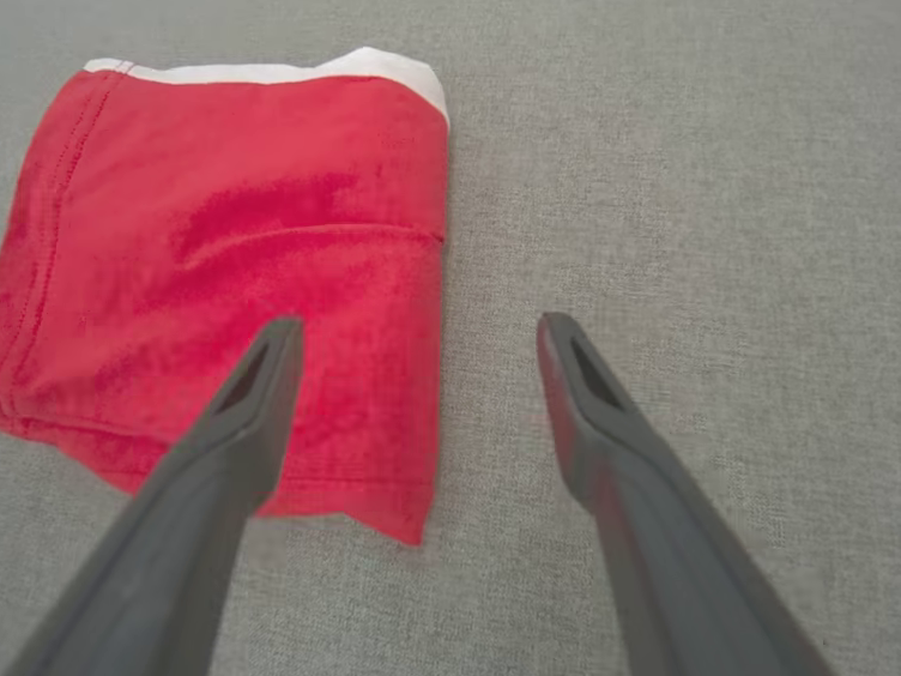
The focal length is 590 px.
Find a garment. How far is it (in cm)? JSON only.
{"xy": [211, 284], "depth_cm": 20.3}
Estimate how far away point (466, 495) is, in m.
0.190
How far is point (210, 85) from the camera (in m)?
0.235
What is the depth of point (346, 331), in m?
0.192
